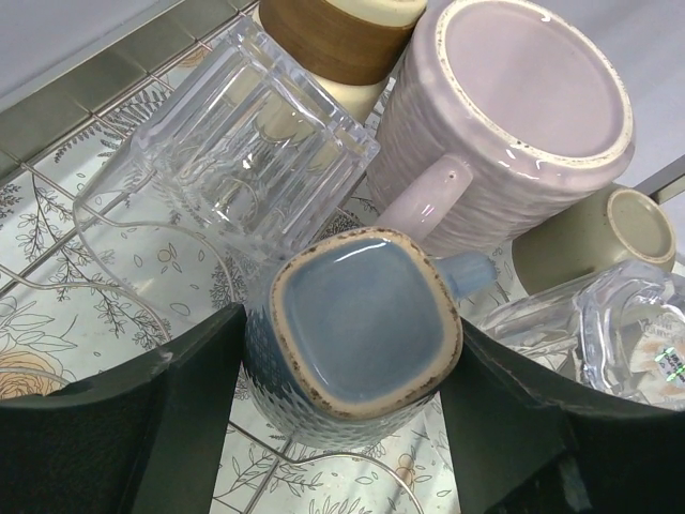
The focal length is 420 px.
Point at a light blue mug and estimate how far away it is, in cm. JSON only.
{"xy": [353, 337], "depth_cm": 9.8}
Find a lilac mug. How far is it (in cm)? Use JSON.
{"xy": [505, 127], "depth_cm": 15.3}
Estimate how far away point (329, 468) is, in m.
0.209
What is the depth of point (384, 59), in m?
0.176
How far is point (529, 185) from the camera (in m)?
0.154
